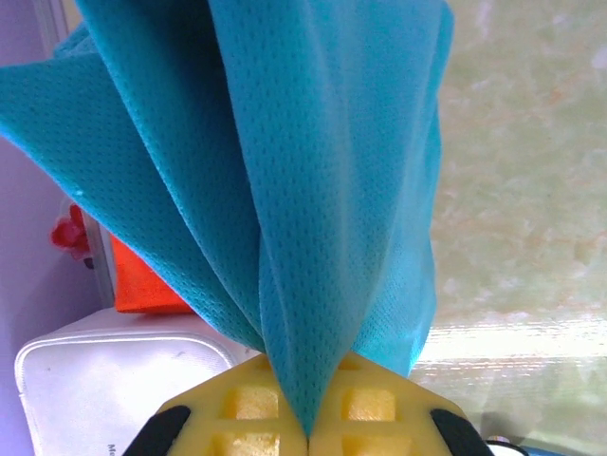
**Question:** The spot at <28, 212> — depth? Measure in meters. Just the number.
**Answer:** 0.390

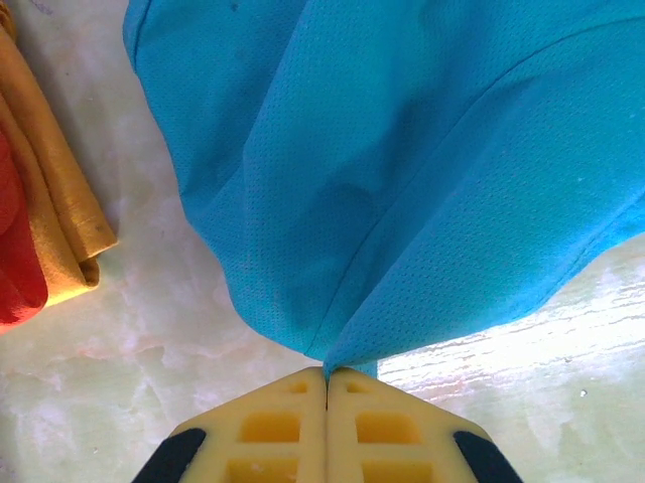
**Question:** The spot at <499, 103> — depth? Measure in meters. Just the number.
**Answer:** 0.128

